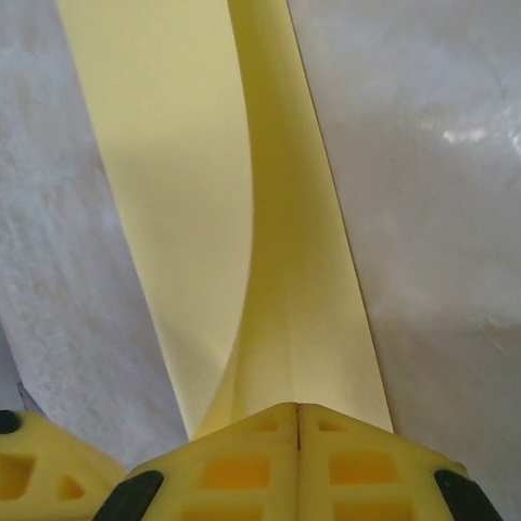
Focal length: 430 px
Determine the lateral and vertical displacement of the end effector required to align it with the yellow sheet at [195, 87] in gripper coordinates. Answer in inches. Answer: It's 1.0 inches left and 2.6 inches up in the gripper's frame.
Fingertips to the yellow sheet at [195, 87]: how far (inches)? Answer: I'd put it at 3.5 inches.
